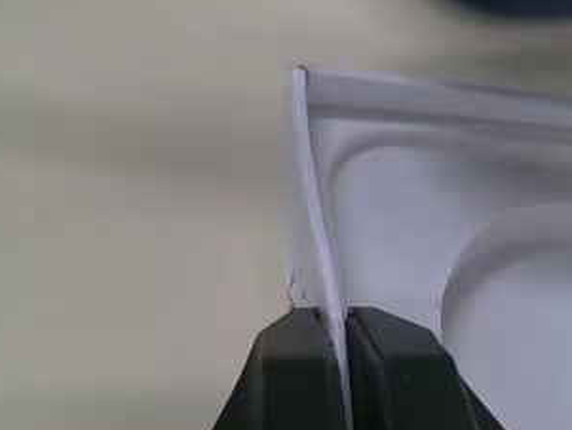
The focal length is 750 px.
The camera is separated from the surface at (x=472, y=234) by 11.4 cm.
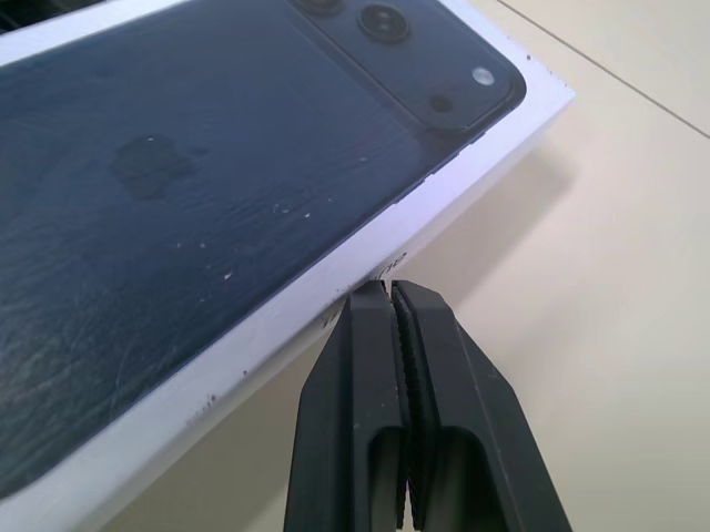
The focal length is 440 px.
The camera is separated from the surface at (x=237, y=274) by 8.5 cm.
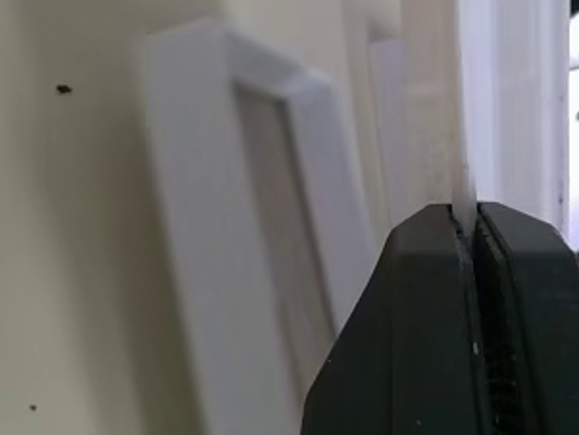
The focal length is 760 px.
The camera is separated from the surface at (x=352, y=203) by 30.7 cm.
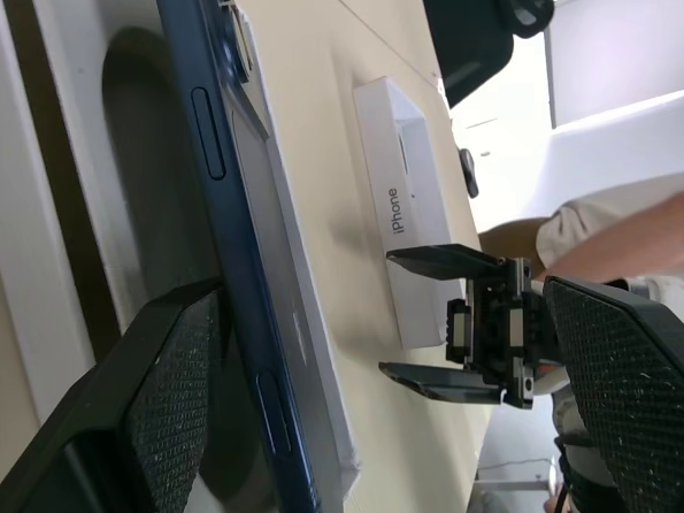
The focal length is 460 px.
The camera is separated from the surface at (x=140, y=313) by 7.6 cm.
